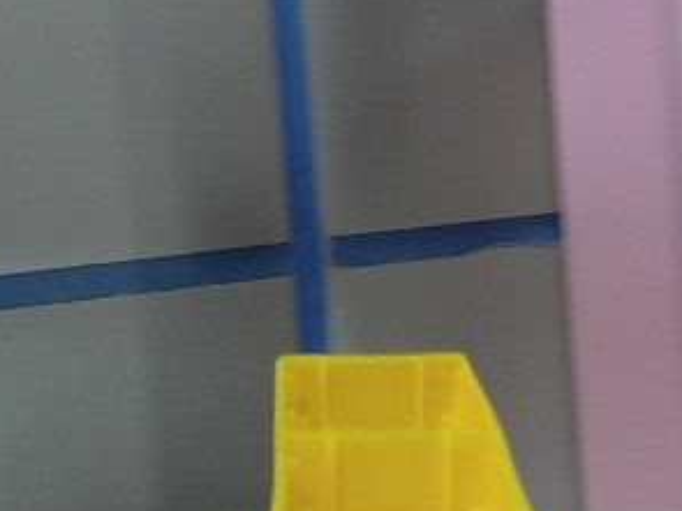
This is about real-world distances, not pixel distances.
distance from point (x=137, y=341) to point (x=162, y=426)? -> Approx. 27 mm.
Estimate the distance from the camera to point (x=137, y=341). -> Approx. 320 mm.
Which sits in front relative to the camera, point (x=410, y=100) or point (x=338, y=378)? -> Point (x=338, y=378).
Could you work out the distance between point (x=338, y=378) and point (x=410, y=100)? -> Approx. 173 mm.
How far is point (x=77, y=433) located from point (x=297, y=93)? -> Approx. 121 mm.
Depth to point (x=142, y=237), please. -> Approx. 321 mm.
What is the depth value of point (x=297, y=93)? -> Approx. 326 mm.
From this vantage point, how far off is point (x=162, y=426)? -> Approx. 321 mm.
